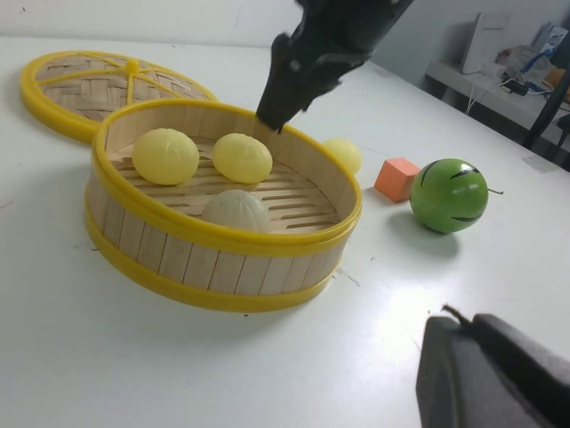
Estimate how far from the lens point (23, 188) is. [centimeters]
around 42.6 cm
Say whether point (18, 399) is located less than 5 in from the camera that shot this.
no
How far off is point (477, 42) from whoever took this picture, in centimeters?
around 142.4 cm
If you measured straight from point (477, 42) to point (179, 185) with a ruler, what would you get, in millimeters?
around 1210 mm
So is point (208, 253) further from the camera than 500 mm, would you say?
no
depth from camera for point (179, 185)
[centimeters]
around 45.0 cm
